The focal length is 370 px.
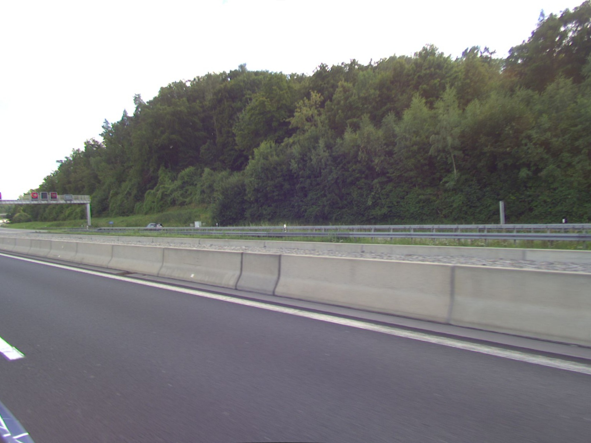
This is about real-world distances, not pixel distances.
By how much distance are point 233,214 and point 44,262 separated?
143 feet

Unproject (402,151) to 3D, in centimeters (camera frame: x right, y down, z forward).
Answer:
(1174, -754, 4087)

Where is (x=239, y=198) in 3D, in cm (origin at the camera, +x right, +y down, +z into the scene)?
(-897, -353, 5838)

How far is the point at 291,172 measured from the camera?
50.4 metres

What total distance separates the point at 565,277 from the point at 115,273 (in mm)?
11875

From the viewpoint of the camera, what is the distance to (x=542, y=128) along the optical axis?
32743mm

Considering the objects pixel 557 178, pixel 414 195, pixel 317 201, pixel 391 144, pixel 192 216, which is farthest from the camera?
pixel 192 216

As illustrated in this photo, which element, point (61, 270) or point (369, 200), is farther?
point (369, 200)

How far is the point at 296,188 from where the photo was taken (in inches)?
1973

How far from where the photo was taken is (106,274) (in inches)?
440

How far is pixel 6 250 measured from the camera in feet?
75.4

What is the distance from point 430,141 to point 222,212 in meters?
34.7

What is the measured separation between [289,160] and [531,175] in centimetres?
2718

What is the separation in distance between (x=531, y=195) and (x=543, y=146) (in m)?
4.30

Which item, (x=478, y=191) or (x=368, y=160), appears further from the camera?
(x=368, y=160)

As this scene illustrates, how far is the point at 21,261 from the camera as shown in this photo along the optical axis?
1673 centimetres

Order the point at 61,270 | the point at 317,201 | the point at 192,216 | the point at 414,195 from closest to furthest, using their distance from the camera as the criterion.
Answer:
the point at 61,270
the point at 414,195
the point at 317,201
the point at 192,216

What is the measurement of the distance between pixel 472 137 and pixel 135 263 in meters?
34.8

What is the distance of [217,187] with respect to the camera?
229 feet

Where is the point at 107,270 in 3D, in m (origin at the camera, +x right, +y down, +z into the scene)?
(-6.51, 1.66, 12.57)

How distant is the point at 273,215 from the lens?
53.8 meters

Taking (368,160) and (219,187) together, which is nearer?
(368,160)

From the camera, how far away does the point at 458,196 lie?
119 ft
